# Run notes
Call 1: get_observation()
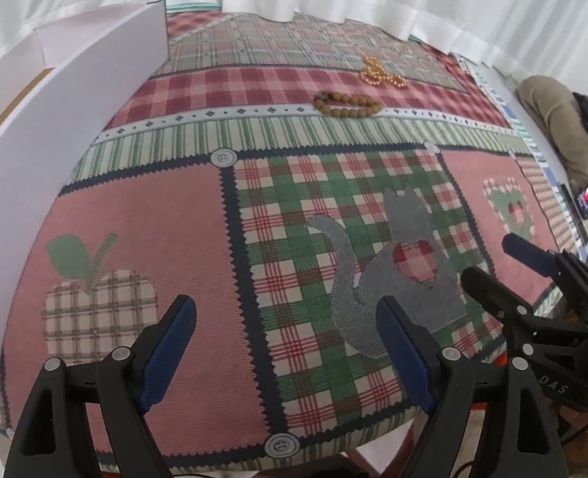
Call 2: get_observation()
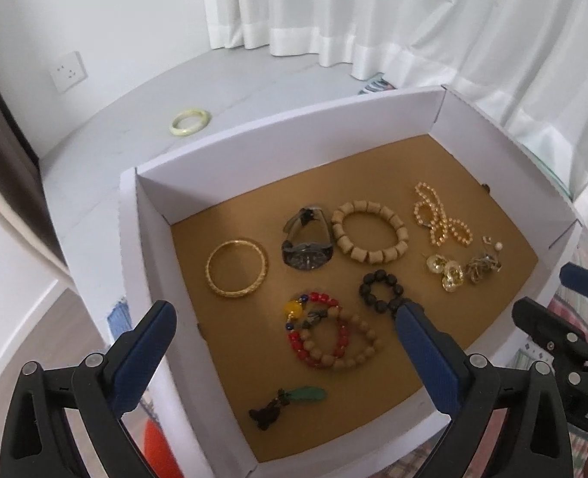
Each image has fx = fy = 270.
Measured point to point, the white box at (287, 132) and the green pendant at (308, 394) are 265 mm apart.
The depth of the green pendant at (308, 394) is 204 mm.
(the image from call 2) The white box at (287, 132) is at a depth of 280 mm.
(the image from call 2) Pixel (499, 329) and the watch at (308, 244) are 216 mm apart.
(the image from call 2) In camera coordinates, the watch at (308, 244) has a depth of 253 mm.
